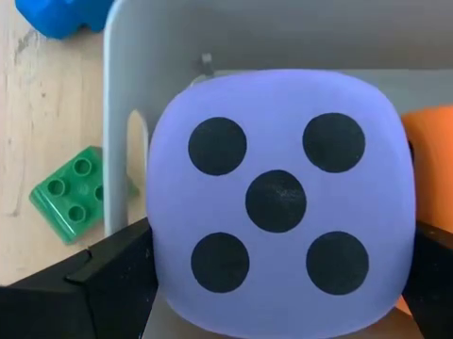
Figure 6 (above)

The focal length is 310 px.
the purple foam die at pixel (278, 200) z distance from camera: 8.1 centimeters
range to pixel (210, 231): 8.3 centimeters
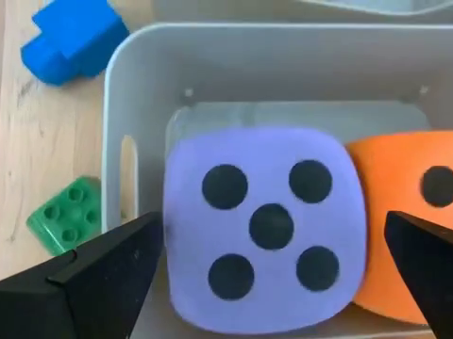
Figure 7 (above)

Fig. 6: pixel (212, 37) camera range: 13.0 centimeters
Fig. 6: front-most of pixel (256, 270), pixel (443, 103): Pixel (256, 270)
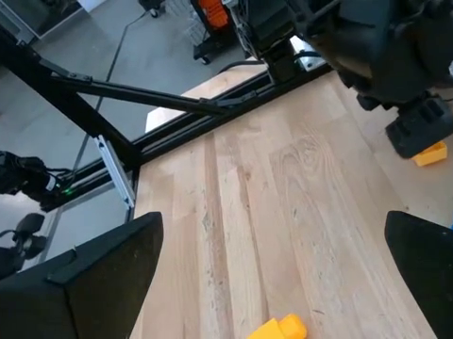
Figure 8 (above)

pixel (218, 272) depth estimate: 41.2 centimeters
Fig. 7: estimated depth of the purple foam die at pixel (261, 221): 11.0 centimeters
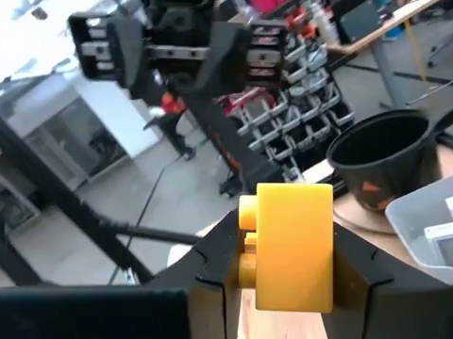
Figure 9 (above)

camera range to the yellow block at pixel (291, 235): 7.2 centimeters
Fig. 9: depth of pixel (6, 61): 385.9 centimeters
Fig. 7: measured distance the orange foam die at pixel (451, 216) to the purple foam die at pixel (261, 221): 7.4 centimeters
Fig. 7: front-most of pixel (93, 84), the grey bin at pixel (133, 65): The grey bin at pixel (133, 65)
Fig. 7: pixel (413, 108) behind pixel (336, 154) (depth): 8.6 centimeters
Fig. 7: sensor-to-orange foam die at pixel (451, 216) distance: 11.1 centimeters
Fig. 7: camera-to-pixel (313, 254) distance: 11.0 centimeters
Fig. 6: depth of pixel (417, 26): 12.5 centimeters
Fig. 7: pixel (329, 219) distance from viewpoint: 11.2 centimeters
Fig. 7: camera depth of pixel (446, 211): 11.2 centimeters
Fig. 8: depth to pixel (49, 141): 320.1 centimeters
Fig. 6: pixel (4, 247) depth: 17.2 centimeters
